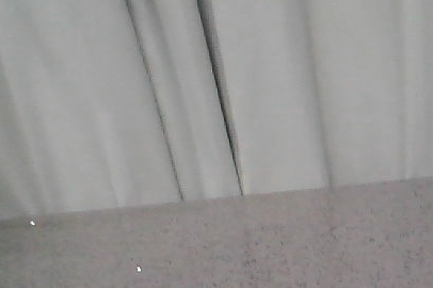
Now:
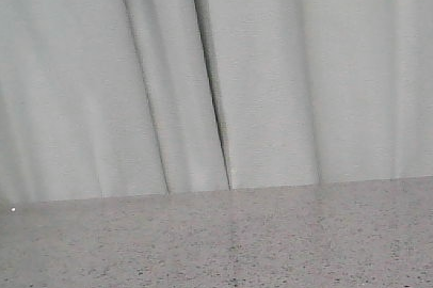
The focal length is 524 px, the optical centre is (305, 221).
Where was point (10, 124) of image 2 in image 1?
[24, 139]
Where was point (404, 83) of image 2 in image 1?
[412, 85]
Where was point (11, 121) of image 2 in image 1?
[25, 136]
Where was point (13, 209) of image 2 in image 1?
[32, 223]
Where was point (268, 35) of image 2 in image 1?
[274, 43]
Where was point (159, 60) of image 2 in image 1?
[167, 71]
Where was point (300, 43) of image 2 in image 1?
[306, 48]
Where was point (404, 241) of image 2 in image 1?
[415, 251]
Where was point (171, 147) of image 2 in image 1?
[182, 156]
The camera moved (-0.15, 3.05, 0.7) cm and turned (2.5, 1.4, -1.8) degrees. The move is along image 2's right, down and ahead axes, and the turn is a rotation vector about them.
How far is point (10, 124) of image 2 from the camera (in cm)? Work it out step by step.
Same point in image 1: (24, 139)
Lens distortion: small
With the camera's turn undone = (24, 139) rotated by (-2.5, -1.4, 1.8) degrees = (12, 152)
Parallax in y = 152 − 124 = 28 px
Pixels from centre = 152 − 221 = -69 px
Depth = (focal length × move down − pixels from centre × move ahead) ÷ parallax = (524 × 3.05 − (-69) × 0.7) ÷ 28 = (1598.2 − (-48.3)) ÷ 28 = 1646.5 ÷ 28 = 58.8 cm
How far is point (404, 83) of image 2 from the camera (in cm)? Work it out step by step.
Same point in image 1: (412, 85)
Lens distortion: small
With the camera's turn undone = (412, 85) rotated by (-2.5, -1.4, 1.8) degrees = (402, 113)
Parallax in y = 113 − 83 = 30 px
Pixels from centre = 113 − 221 = -108 px
Depth = (focal length × move down − pixels from centre × move ahead) ÷ parallax = (524 × 3.05 − (-108) × 0.7) ÷ 30 = (1598.2 − (-75.6)) ÷ 30 = 1673.8 ÷ 30 = 55.8 cm
